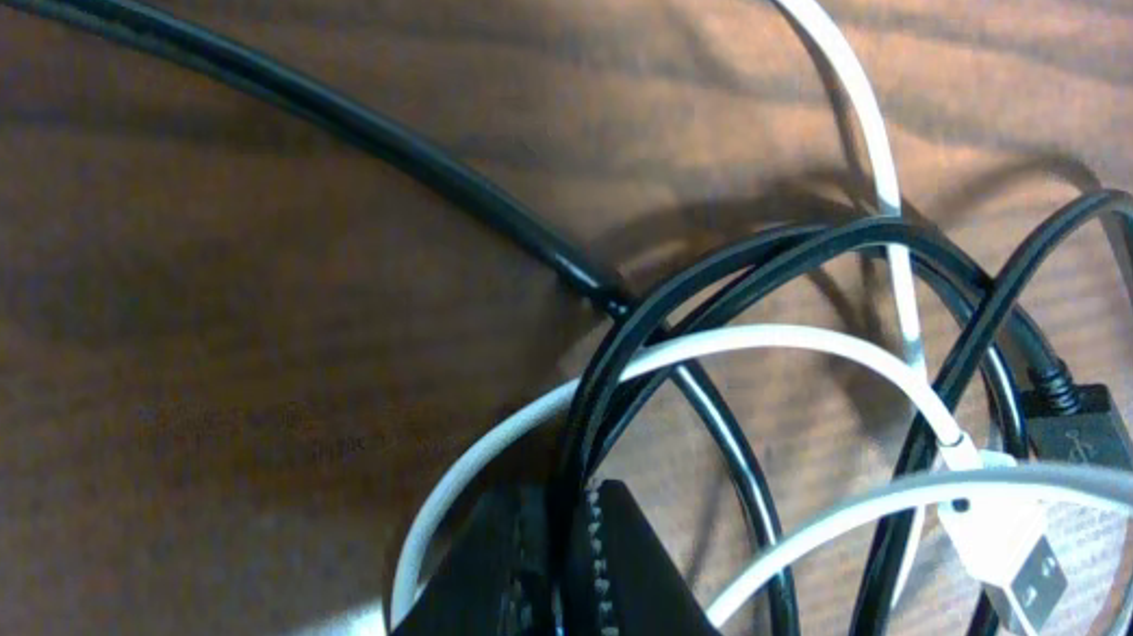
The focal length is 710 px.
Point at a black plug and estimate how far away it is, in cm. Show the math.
Location: (1079, 435)
Endpoints: (1064, 362), (1086, 464)
Apparent size = √((1086 - 1064)² + (464 - 362)²) = 104 px
Actual size ≈ 1.9 cm
Depth = focal length × actual size / apparent size = 710 × 1.9 / 104 = 13.0 cm
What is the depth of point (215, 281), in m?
0.080
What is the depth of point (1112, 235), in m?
0.149
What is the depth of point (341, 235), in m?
0.086
